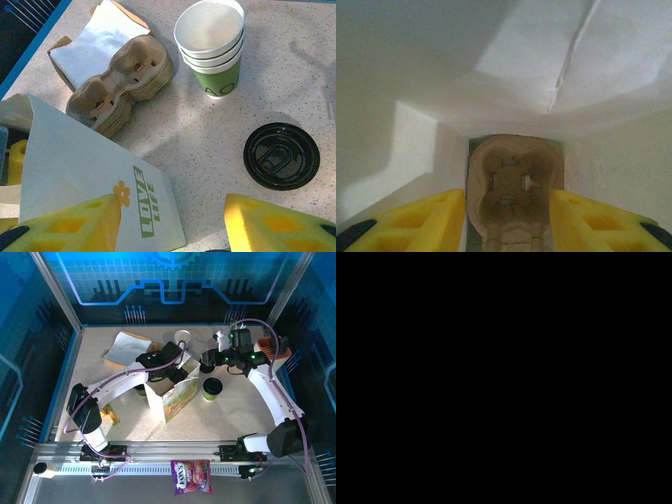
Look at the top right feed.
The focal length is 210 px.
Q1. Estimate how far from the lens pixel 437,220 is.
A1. 6.4 cm.

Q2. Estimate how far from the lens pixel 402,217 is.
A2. 6.8 cm.

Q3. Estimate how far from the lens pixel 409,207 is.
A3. 7.2 cm.

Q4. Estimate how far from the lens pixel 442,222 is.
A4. 6.5 cm.

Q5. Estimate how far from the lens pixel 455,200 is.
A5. 7.9 cm.

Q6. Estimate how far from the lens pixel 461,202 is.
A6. 8.9 cm.

